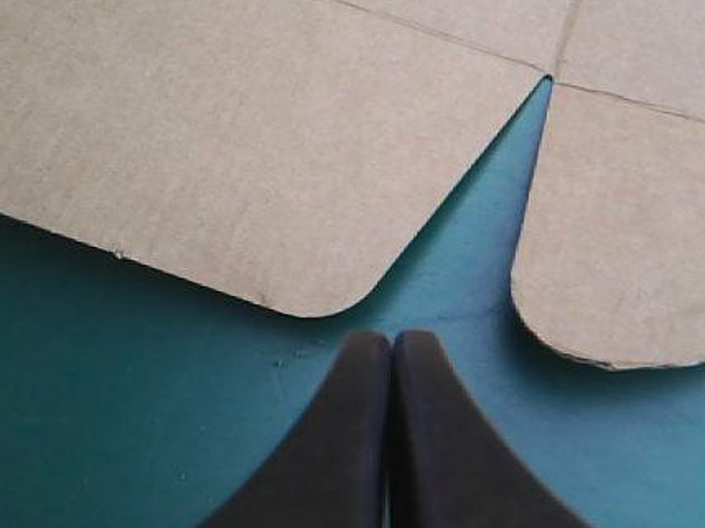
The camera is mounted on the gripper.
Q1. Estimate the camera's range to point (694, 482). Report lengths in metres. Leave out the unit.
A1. 0.205

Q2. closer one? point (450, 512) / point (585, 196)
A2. point (450, 512)

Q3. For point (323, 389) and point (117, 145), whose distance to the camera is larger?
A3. point (117, 145)

